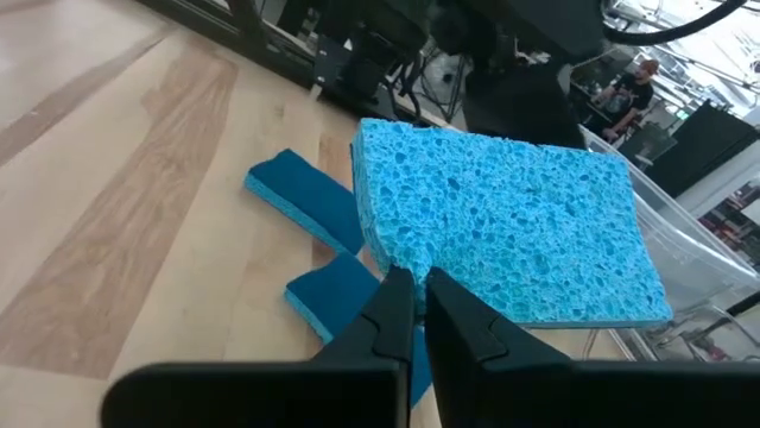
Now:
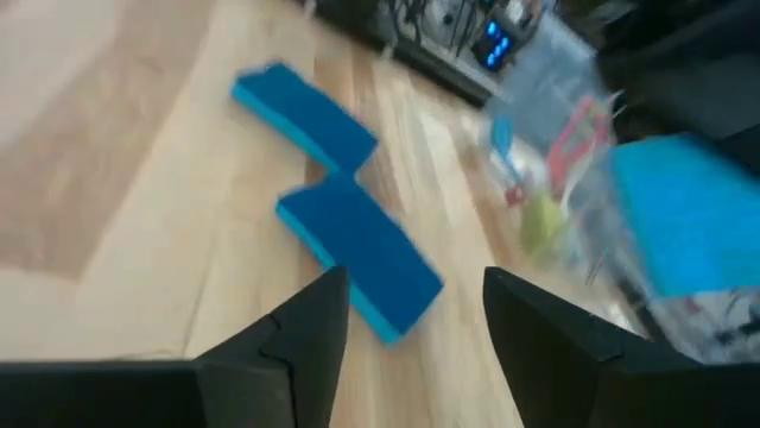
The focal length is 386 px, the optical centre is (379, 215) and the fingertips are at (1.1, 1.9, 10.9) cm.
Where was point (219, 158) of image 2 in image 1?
[233, 249]
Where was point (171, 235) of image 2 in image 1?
[190, 328]
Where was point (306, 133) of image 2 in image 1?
[313, 218]
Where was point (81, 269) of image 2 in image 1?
[109, 367]
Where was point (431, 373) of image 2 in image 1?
out of view
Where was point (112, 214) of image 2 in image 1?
[137, 312]
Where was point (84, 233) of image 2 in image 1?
[112, 334]
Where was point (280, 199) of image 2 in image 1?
[288, 283]
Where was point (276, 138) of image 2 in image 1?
[286, 224]
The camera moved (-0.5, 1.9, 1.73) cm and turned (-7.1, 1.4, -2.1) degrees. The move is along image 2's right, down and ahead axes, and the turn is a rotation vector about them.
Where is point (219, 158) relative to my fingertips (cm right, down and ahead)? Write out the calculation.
Match in image 1: (233, 249)
Lens distortion: small
Corrected for the turn = (233, 249) rotated by (7.1, -1.4, 2.1) degrees = (222, 196)
Shift in y = 196 - 158 = 38 px
Pixels from centre = 196 - 215 = -19 px
Depth = (focal length * move down - pixels from centre * move ahead) / shift = (386 * 1.9 - (-19) * 1.73) / 38 = (733.4 - (-32.87)) / 38 = 766.27 / 38 = 20.2 cm
Right of the camera = (x - centre x) * depth / focal length = (219 - 379) * 20.2 / 386 = -8.4 cm
Down from the camera = (y - centre y) * depth / focal length = (158 - 215) * 20.2 / 386 = -3.0 cm
From the fingertips = (right, down, depth) - fingertips = (-8.4, -3.0, 20.2) - (1.1, 1.9, 10.9) = (-9.5, -4.9, 9.3) cm
If I closed now, would that point be between the fingertips? no
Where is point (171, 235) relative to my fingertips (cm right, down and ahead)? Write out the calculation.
Match in image 1: (190, 328)
Lens distortion: small
Corrected for the turn = (190, 328) rotated by (7.1, -1.4, 2.1) degrees = (180, 272)
Shift in y = 272 - 235 = 37 px
Pixels from centre = 272 - 215 = 57 px
Depth = (focal length * move down - pixels from centre * move ahead) / shift = (386 * 1.9 - 57 * 1.73) / 37 = (733.4 - 98.61) / 37 = 634.79 / 37 = 17.2 cm
Right of the camera = (x - centre x) * depth / focal length = (171 - 379) * 17.2 / 386 = -9.3 cm
Down from the camera = (y - centre y) * depth / focal length = (235 - 215) * 17.2 / 386 = 0.9 cm
From the fingertips = (right, down, depth) - fingertips = (-9.3, 0.9, 17.2) - (1.1, 1.9, 10.9) = (-10.4, -1.0, 6.3) cm
If I closed now, would that point be between the fingertips? no
